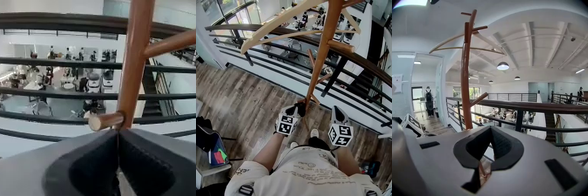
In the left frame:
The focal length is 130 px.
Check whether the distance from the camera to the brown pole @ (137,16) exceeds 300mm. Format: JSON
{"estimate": false}
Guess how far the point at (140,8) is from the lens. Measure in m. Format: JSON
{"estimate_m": 0.127}
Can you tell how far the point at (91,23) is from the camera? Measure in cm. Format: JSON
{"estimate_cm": 49.6}
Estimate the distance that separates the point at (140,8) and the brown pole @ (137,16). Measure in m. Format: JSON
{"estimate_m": 0.012}
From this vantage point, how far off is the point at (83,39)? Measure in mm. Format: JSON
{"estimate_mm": 5709}
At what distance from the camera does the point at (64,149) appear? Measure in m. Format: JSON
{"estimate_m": 0.086}
